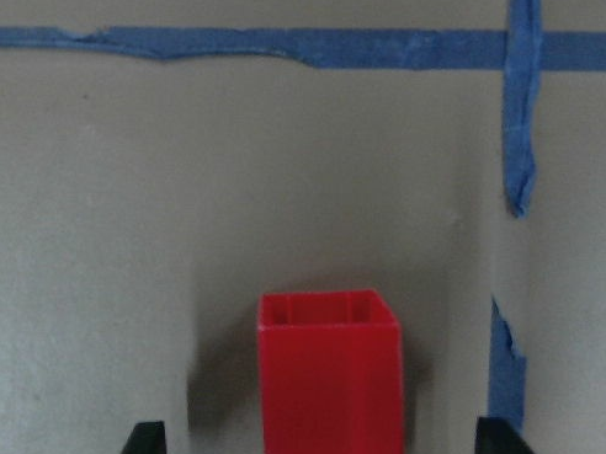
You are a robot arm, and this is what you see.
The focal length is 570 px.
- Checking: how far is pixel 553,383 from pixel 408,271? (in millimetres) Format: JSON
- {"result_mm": 52}
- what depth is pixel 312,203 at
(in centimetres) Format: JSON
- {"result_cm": 15.2}
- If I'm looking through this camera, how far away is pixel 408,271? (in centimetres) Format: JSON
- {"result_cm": 15.5}
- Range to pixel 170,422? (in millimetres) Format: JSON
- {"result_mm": 157}
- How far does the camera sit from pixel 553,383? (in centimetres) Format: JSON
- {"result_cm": 16.1}
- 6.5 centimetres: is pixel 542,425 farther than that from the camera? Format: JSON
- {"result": true}
